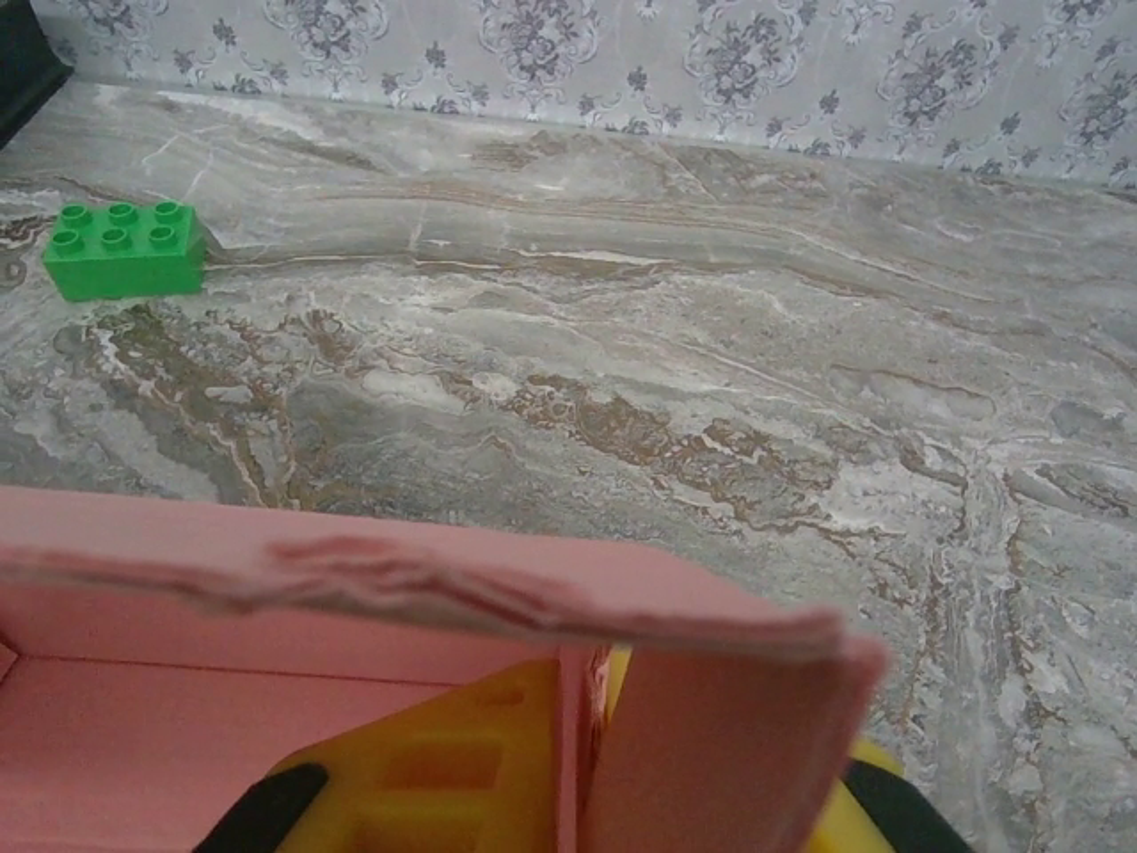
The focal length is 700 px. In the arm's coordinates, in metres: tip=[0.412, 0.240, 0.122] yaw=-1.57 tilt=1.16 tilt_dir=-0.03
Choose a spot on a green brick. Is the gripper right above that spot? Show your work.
Green brick: pixel (119, 249)
Going straight down, the gripper lands at: (545, 843)
Error right in the picture: about -0.163 m
Error up in the picture: about 0.184 m
Picture right, in the arm's axes = (cos(yaw), sin(yaw)) = (cos(-1.57), sin(-1.57)) = (0.001, -1.000)
Picture up, in the arm's axes = (-sin(yaw), cos(yaw)) = (1.000, 0.001)
Move = error right * picture right + error up * picture up = -0.163 * (0.001, -1.000) + 0.184 * (1.000, 0.001) = (0.184, 0.163) m
New position = tip + move = (0.412, 0.240) + (0.184, 0.163) = (0.596, 0.403) m
Length of the move = sqrt(0.184^2 + 0.163^2) = 0.246 m
Lined up (within 0.02 m)? 0.246 >= 0.02, so no
